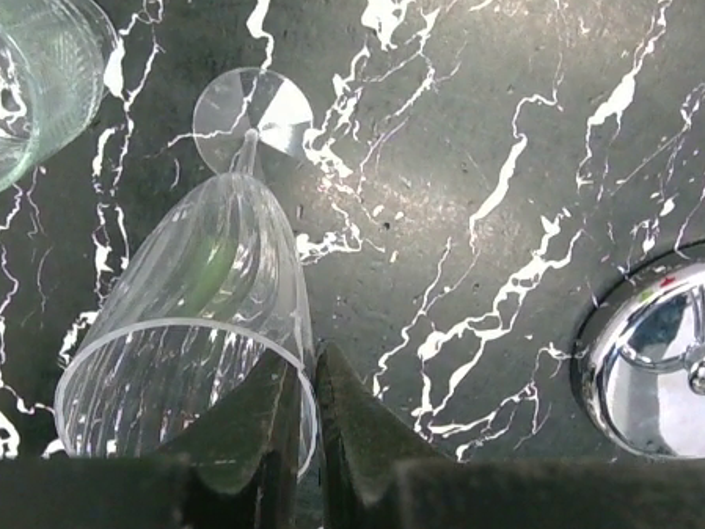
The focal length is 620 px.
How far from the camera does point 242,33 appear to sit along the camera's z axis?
0.923 ft

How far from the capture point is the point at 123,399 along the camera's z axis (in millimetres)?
144

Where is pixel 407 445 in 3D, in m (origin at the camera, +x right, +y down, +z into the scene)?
(0.007, 0.025, 0.085)

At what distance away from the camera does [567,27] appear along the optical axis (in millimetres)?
291

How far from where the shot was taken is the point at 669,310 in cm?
34.1

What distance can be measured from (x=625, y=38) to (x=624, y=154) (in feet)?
0.187

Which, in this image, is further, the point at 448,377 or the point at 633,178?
the point at 448,377

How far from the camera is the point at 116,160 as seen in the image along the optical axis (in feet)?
0.995

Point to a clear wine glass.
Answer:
[195,283]

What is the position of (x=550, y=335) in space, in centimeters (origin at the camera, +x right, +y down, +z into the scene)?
(11.5, 4.1, 36.6)

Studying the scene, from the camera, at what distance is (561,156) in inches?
12.52

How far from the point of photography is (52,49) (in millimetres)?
197

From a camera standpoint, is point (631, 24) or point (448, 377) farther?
point (448, 377)

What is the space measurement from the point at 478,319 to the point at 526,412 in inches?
3.11

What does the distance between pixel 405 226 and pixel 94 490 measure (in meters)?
0.302

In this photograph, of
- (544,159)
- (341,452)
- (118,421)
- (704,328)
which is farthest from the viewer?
(704,328)

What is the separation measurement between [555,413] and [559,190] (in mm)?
149

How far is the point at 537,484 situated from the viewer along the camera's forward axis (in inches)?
1.33
